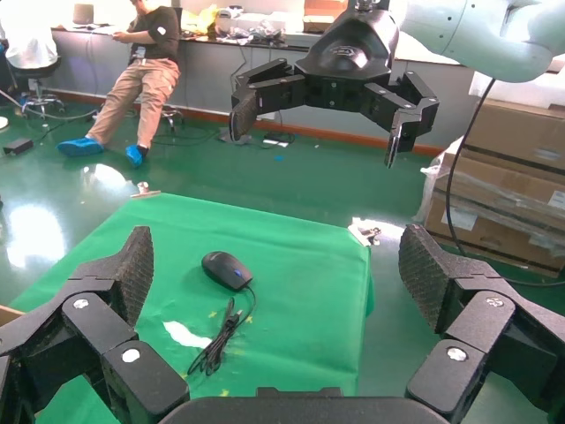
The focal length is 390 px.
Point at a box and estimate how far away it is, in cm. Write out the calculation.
Position in the image: (557, 141)
Opposite edges: (544, 178), (563, 111)
Span in pixels = √((563 − 544)² + (178 − 111)²) = 70 px
Physical span ≈ 28.7 cm
Distance = focal length × physical span / span in pixels = 390 × 28.7 / 70 = 159.9 cm
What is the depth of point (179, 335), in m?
0.616
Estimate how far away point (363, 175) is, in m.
2.817
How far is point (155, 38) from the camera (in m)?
2.873
